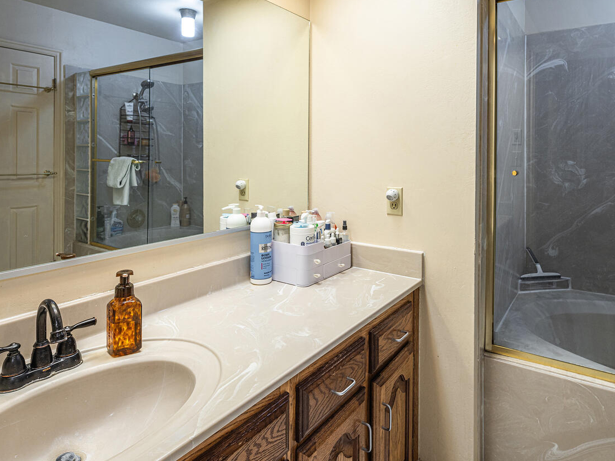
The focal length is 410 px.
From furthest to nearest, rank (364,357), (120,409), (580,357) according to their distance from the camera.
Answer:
(580,357)
(364,357)
(120,409)

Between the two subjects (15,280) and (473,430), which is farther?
(473,430)

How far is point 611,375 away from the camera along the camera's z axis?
56.6 inches

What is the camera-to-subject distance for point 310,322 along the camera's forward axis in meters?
1.19

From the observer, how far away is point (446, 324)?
5.17 feet

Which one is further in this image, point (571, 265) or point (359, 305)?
point (571, 265)

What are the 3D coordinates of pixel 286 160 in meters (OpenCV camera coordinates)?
(-0.09, -0.31, 1.80)

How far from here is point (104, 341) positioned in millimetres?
1101

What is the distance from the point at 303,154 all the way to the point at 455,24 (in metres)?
0.80

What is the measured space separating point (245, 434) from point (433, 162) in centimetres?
113

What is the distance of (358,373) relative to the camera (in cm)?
123

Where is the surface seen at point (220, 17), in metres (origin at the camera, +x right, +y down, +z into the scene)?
(-0.31, -0.75, 1.45)

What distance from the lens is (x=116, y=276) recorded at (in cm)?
107

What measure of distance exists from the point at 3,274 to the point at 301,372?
0.73 m

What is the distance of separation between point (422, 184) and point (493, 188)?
27cm

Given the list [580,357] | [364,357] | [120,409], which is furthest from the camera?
[580,357]

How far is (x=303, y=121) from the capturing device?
1.83 meters

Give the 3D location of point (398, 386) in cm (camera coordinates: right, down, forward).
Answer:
(33, 55, 147)

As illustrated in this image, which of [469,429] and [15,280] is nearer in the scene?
[15,280]

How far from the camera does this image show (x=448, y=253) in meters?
1.53

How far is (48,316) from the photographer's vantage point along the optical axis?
3.50 ft

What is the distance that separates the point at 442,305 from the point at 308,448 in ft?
2.61

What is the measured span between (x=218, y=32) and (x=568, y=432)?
6.30ft
